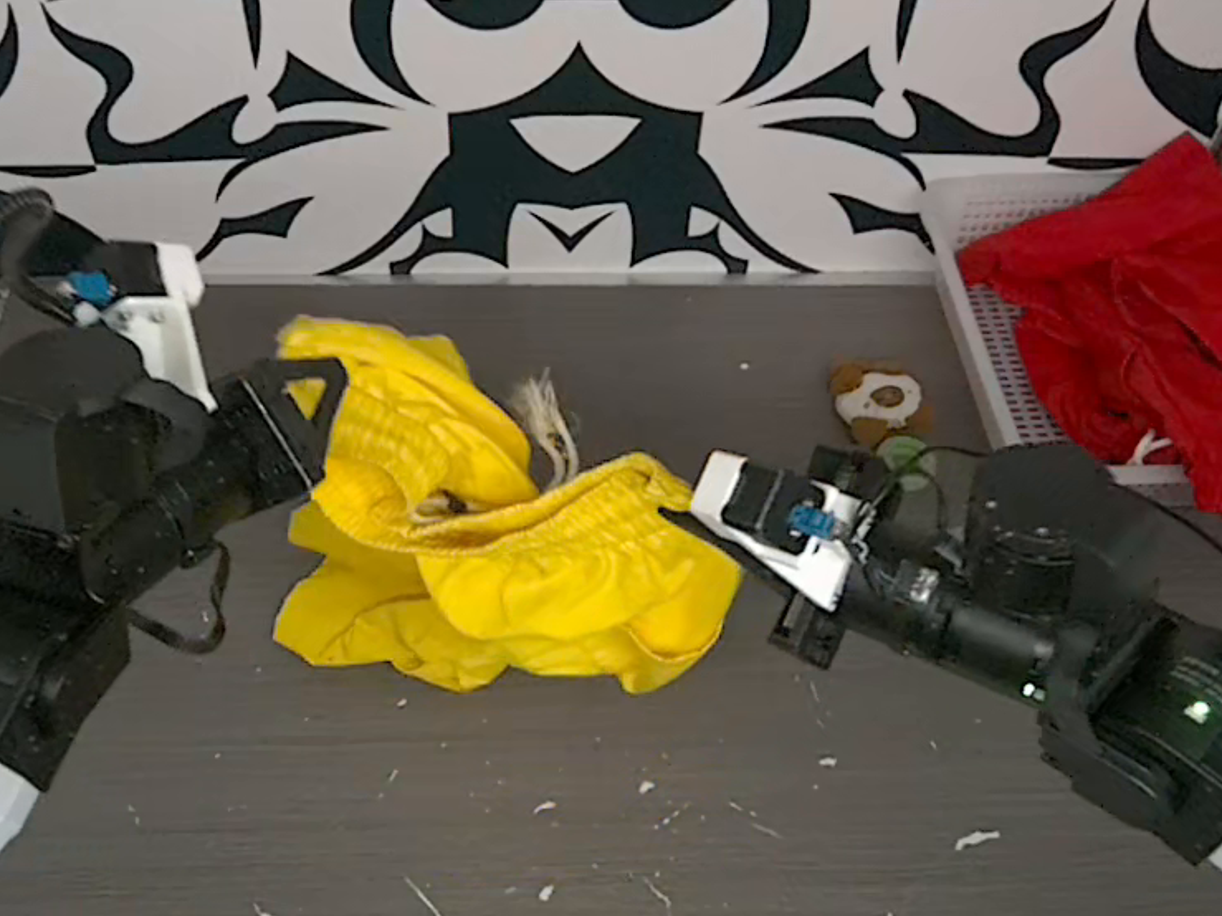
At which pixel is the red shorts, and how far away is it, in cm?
(1151, 310), 107.2 cm
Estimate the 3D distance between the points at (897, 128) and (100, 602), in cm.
91.3
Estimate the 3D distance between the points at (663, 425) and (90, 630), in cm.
71.5
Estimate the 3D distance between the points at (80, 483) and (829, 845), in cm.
62.5
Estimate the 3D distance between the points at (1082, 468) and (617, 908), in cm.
50.7
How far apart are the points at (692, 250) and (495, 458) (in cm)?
58.4
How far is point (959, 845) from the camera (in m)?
0.887
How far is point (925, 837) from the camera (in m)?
0.887
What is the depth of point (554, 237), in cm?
125.5
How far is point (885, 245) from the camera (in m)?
1.261
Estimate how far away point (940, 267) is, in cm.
113.1
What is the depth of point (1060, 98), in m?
1.144
